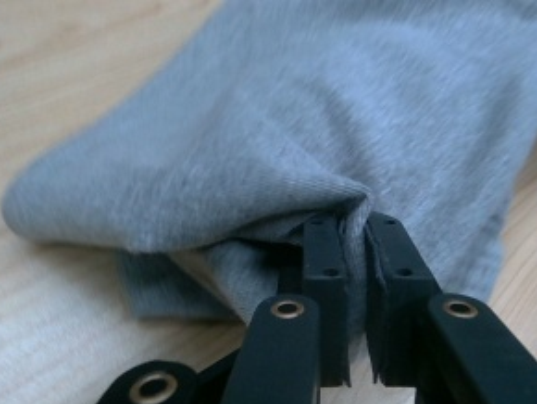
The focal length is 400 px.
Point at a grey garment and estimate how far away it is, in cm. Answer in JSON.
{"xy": [345, 106], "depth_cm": 12.3}
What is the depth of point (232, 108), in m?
0.131
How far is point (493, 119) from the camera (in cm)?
15.5
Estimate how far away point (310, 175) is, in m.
0.100
